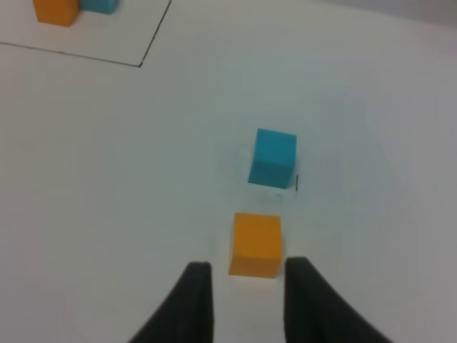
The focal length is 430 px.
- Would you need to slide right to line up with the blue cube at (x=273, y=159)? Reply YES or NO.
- YES
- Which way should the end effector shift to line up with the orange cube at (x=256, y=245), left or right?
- The answer is right.
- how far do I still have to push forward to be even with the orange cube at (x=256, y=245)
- Looks like 7.9 in.
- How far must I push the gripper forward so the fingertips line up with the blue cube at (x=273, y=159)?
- 11.1 in or so.
